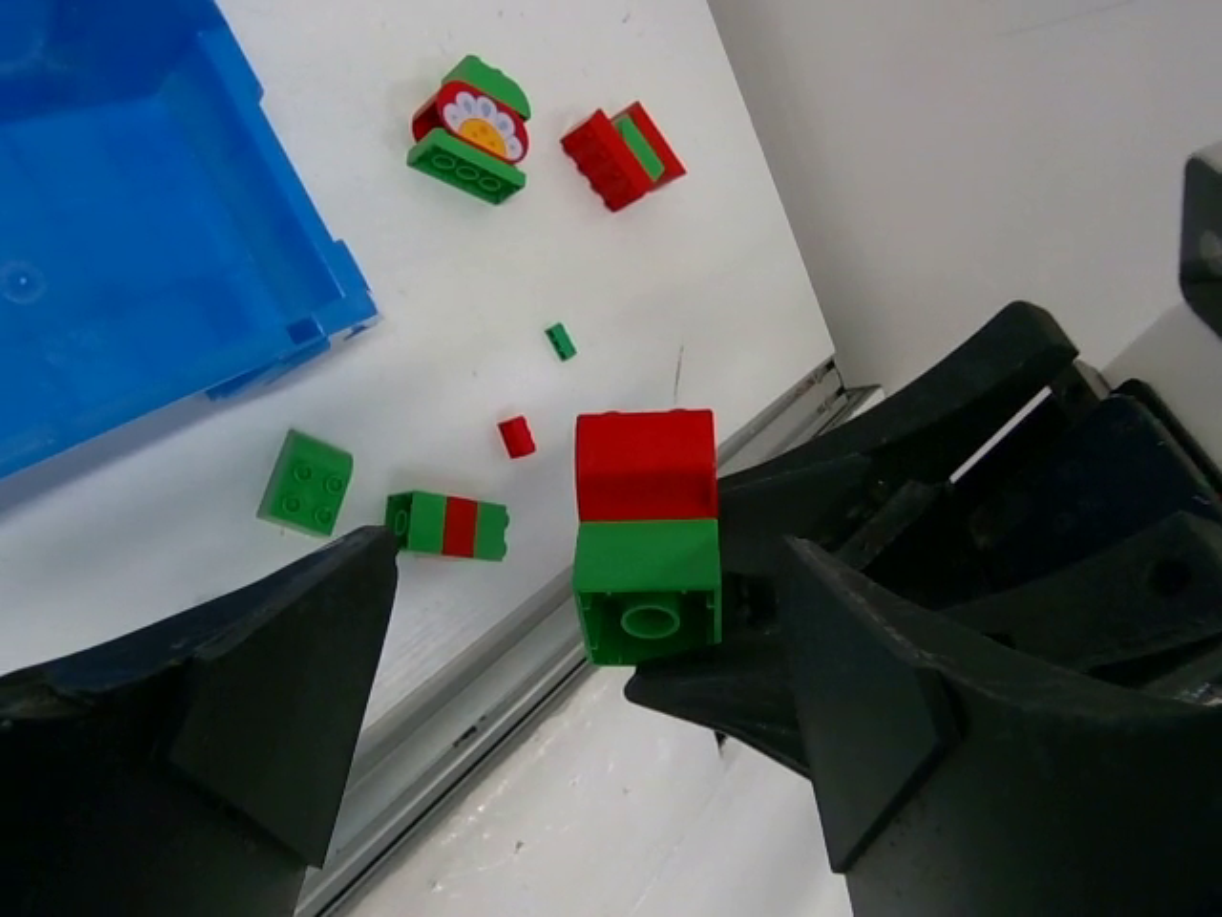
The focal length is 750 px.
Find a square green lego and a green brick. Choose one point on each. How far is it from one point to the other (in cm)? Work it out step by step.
Square green lego: pixel (302, 497), depth ≈ 36.1 cm
Green brick: pixel (443, 157), depth ≈ 43.2 cm
Gap in the image plane ≈ 20.0 cm
Depth gap = 43.2 − 36.1 = 7.1 cm
Total distance = √(gap in the image plane² + depth gap²) = √(20.0² + 7.1²) = 21.2 cm
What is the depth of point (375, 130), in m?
0.43
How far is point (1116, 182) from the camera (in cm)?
57.5
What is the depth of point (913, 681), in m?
0.08
